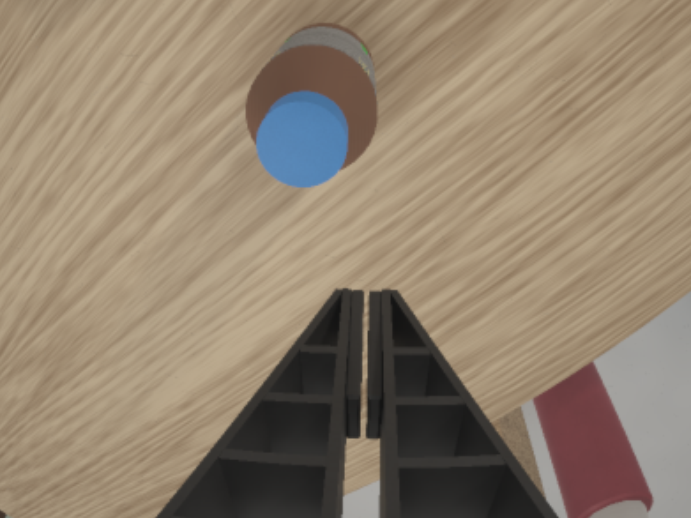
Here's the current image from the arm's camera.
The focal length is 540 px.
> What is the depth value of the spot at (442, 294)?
337 millimeters
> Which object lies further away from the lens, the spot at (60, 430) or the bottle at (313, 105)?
the spot at (60, 430)
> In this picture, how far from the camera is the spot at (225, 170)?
296 millimeters
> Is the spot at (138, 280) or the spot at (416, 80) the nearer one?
the spot at (416, 80)
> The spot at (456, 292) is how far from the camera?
336 millimeters
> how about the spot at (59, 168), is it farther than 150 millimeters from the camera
yes
